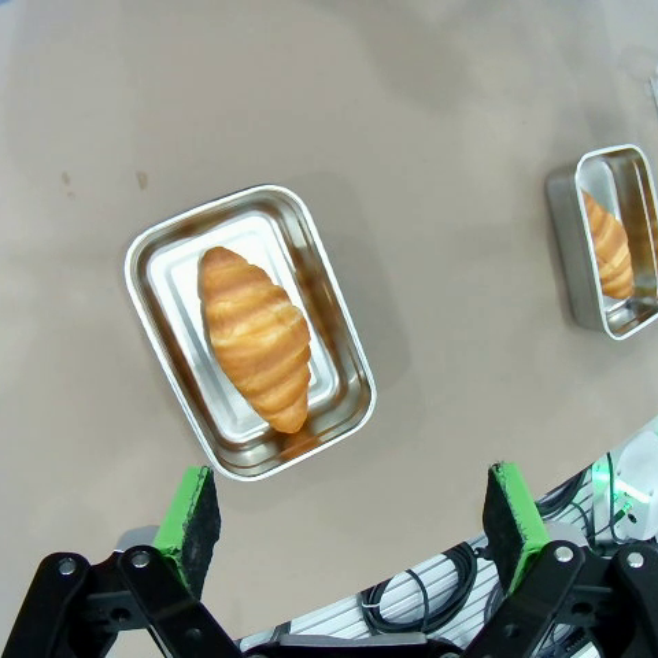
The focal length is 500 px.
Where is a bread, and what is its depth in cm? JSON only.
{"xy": [258, 332], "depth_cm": 32.8}
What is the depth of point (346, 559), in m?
0.429
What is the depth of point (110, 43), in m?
0.304
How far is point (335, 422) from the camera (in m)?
0.379
